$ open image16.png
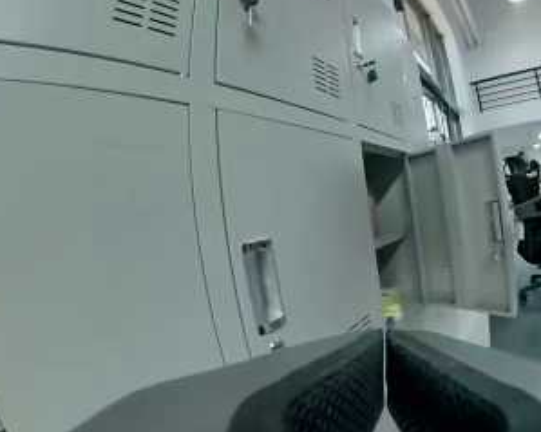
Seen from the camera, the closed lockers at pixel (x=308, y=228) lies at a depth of 15.1 inches.
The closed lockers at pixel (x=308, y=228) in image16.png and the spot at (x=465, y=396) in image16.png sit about 13.1 inches from each other.
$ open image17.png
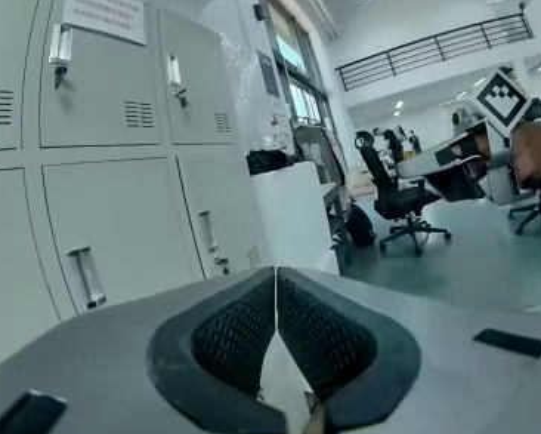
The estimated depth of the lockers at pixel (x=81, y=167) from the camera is 13.2 inches.
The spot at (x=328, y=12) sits 179.3 inches from the camera.
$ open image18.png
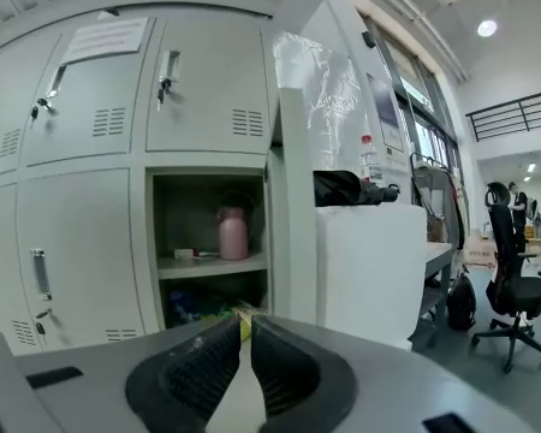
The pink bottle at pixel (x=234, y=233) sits 19.1 inches from the camera.
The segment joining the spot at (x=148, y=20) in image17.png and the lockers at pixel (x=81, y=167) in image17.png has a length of 18.2 inches.
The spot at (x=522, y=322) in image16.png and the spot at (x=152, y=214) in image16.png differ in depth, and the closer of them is the spot at (x=152, y=214) in image16.png.
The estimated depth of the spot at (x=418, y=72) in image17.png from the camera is 190.1 inches.
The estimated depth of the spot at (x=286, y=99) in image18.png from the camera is 5.9 inches.
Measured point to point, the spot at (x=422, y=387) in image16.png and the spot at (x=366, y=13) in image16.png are 31.0 inches apart.
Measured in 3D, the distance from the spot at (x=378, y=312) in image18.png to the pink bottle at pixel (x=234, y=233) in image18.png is 20.3 inches.
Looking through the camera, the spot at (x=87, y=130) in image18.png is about 9.6 inches away.
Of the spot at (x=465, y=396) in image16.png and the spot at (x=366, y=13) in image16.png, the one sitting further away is the spot at (x=366, y=13) in image16.png.
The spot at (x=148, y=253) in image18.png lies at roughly 11.6 inches from the camera.
